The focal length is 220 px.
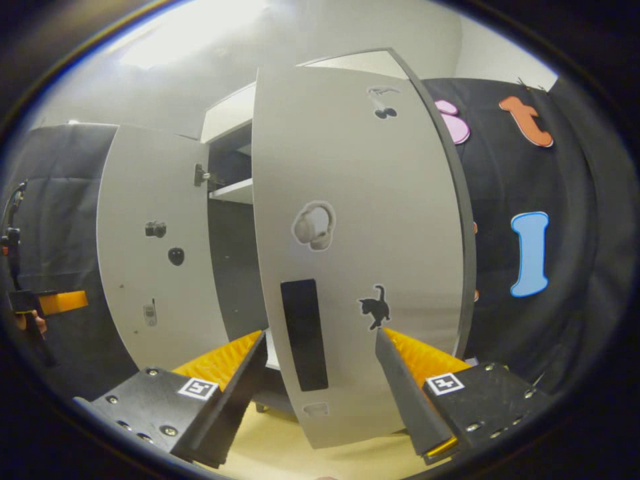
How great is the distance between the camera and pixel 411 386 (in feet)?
0.236

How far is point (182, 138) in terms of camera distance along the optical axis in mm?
372

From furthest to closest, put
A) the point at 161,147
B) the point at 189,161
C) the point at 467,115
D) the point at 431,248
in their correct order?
the point at 467,115, the point at 189,161, the point at 161,147, the point at 431,248

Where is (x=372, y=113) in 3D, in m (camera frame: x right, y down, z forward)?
(0.064, -0.178, 0.217)

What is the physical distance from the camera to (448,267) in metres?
0.227

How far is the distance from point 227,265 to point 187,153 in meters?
0.332

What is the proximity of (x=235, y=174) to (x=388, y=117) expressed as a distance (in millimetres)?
465

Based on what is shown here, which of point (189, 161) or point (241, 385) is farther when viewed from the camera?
point (189, 161)

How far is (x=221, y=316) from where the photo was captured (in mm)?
446

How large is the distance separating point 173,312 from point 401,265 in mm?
415

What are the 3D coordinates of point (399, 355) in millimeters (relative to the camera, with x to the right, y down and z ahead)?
(48, 78, 105)

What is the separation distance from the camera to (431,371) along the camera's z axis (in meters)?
0.082

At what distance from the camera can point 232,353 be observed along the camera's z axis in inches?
4.32

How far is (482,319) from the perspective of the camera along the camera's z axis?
476 millimetres

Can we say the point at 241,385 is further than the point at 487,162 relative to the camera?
No

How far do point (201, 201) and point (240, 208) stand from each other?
152 mm

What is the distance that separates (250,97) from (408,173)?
432 millimetres

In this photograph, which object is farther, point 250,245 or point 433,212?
point 250,245

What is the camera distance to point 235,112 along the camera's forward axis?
1.324 ft

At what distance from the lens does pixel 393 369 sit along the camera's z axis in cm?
10.4

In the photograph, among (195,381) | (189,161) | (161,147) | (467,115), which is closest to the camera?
(195,381)

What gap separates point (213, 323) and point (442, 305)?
46.1 cm

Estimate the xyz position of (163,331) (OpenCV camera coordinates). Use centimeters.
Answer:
(-30.0, 19.5, 29.2)
